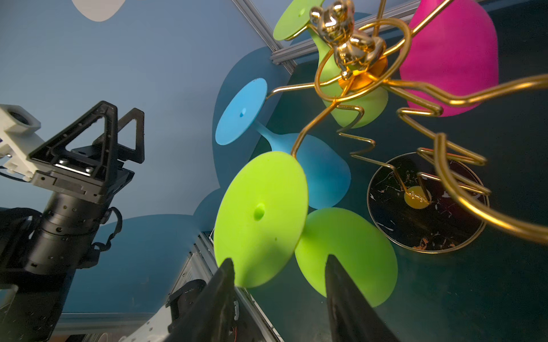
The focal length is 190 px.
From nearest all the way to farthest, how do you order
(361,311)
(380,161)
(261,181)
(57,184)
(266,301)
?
(361,311), (261,181), (57,184), (380,161), (266,301)

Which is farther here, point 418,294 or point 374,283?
point 418,294

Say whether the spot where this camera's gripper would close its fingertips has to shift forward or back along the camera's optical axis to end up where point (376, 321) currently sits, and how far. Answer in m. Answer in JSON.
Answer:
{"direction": "back", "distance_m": 0.035}

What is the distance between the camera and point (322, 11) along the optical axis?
11.6cm

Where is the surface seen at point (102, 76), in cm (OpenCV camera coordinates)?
(-44.3, -18.9, 49.2)

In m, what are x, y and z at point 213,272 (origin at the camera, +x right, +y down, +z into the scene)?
(-0.187, 0.329, 0.582)

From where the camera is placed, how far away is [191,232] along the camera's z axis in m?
0.71

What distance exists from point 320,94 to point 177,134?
59.0 centimetres

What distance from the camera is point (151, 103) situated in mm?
565

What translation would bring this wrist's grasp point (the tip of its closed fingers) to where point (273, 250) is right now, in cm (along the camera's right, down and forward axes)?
(0.0, -0.6, 0.3)

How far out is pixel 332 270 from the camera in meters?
0.08

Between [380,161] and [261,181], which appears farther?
[380,161]

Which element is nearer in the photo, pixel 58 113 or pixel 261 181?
pixel 261 181

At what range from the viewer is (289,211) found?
103 millimetres

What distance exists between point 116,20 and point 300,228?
679 millimetres

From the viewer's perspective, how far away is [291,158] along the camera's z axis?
0.12m

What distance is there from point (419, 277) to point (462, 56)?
277 millimetres

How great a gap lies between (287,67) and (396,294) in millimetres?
762

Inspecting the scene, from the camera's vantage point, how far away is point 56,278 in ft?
0.78

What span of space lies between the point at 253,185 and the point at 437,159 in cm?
10.0

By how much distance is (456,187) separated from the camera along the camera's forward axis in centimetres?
6.7

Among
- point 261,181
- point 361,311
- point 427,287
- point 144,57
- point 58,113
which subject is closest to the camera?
point 361,311

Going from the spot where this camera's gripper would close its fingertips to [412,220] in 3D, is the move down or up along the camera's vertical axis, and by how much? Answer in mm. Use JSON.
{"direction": "down", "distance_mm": 45}

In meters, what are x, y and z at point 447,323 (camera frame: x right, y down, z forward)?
(0.220, 0.202, 0.248)

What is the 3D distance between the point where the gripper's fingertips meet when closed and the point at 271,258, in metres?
0.003

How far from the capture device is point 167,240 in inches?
25.89

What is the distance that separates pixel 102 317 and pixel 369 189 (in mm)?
812
